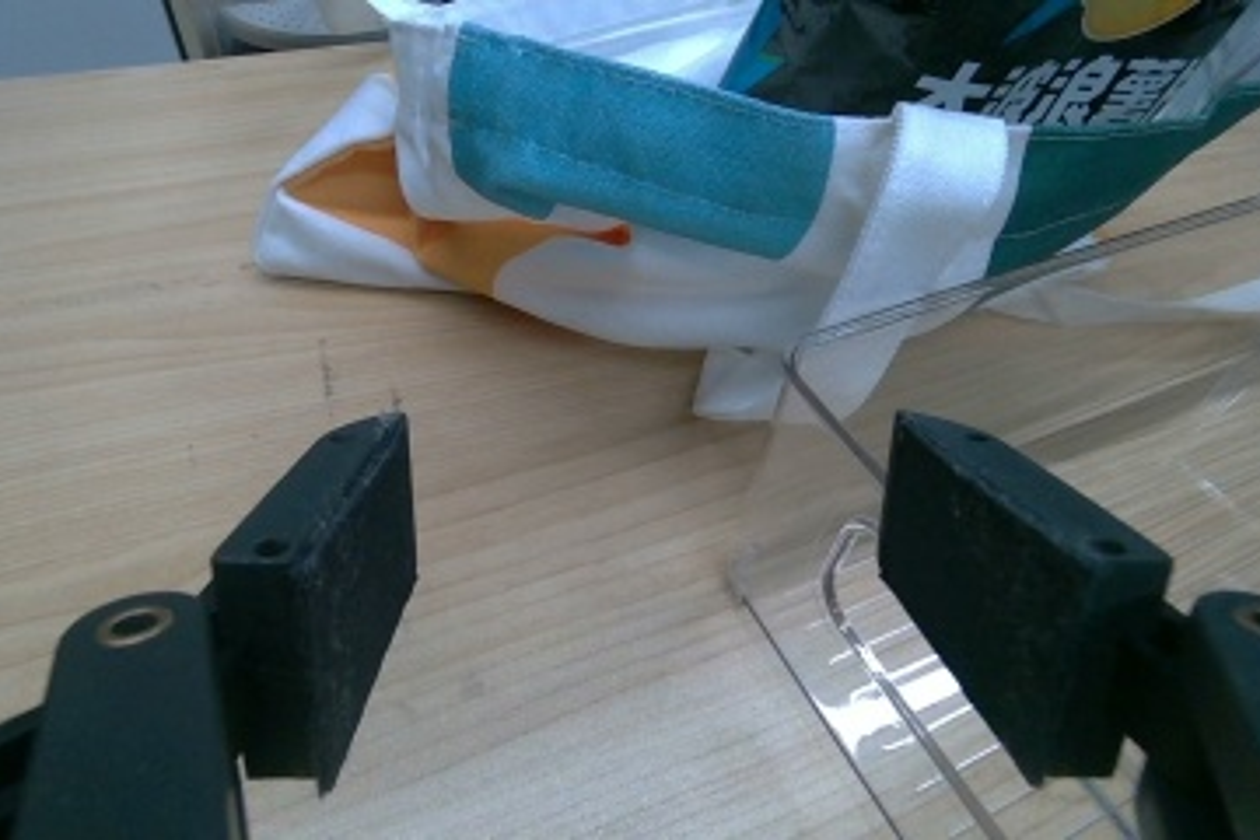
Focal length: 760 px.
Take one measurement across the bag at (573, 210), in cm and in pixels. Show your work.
Physical size ≈ 26.7 cm
Edges: (264, 210), (1118, 210)
Apparent size = 1118 − 264 = 854 px
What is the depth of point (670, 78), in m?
0.166
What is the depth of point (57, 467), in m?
0.229
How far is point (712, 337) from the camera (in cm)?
22.3
